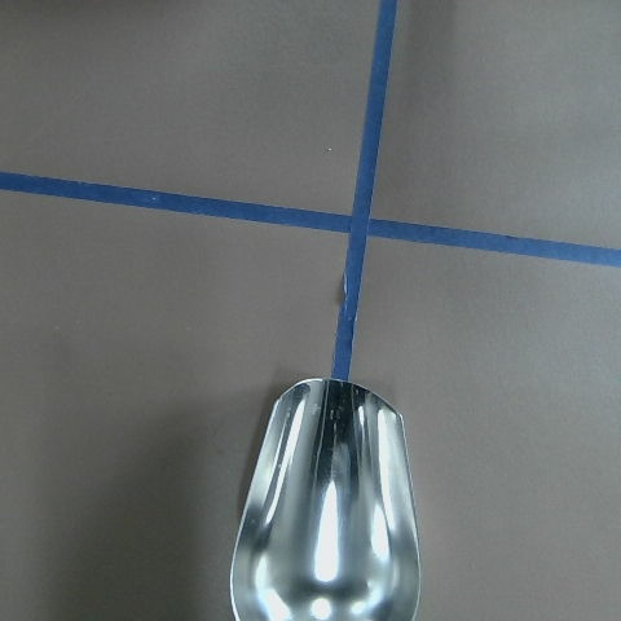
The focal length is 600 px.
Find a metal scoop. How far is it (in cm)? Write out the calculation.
Pixel: (327, 544)
Opposite edges: (247, 500), (412, 500)
Size in pixels = 412 − 247 = 165 px
Actual size ≈ 8.9 cm
Distance from the camera = focal length × actual size / size in pixels = 600 × 8.9 / 165 = 32.4 cm
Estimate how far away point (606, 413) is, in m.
0.343
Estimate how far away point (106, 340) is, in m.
0.340
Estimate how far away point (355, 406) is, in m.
0.329
